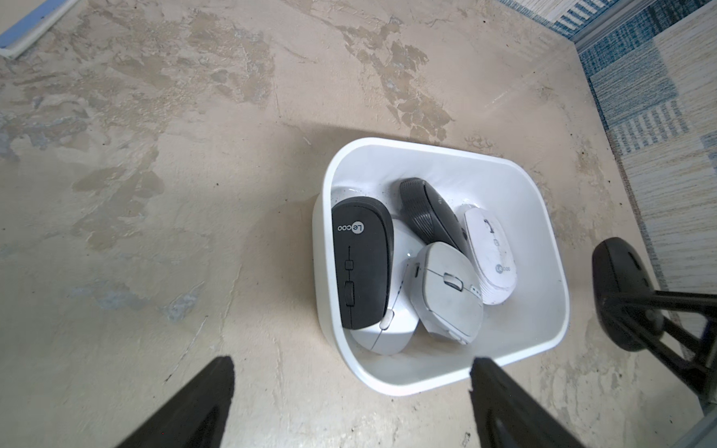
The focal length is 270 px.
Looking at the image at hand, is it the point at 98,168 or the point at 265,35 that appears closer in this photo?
the point at 98,168

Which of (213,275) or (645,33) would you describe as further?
(645,33)

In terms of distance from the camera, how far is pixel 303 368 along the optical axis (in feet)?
0.67

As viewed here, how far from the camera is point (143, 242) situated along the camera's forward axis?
0.587 feet

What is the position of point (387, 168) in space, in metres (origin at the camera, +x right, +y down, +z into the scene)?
(0.025, -0.045, 0.236)

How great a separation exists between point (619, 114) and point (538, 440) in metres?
0.80

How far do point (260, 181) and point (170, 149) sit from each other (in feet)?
0.22

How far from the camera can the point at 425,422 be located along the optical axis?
23.7 cm

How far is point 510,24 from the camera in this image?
1.626 feet

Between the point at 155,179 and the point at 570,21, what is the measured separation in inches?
32.51

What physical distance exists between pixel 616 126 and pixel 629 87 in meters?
0.08

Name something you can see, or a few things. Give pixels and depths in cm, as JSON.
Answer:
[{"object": "black Lecoo mouse", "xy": [360, 258], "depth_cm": 19.8}]

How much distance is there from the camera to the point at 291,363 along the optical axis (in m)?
0.20

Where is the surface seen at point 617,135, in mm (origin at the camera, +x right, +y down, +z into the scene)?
(571, -183, 601)

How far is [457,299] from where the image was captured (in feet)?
0.66

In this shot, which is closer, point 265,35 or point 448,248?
point 448,248

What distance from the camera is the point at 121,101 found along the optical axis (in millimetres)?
192

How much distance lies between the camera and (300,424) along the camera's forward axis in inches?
7.69
